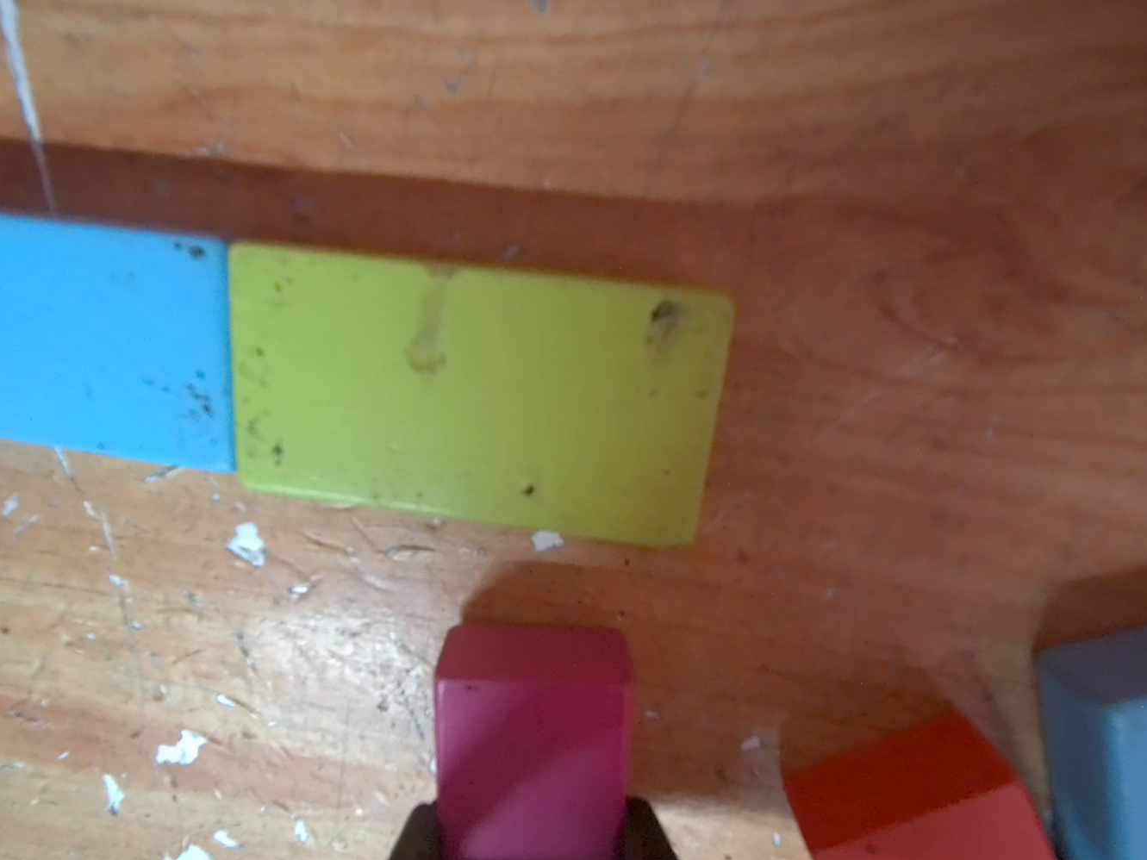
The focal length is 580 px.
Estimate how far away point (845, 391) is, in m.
0.082
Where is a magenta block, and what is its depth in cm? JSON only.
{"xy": [530, 687], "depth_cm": 7.9}
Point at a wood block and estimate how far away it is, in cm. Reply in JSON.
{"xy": [921, 827], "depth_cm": 8.1}
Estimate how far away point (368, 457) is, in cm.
7.7
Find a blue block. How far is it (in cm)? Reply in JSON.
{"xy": [47, 332], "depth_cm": 7.8}
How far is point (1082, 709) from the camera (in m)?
0.078
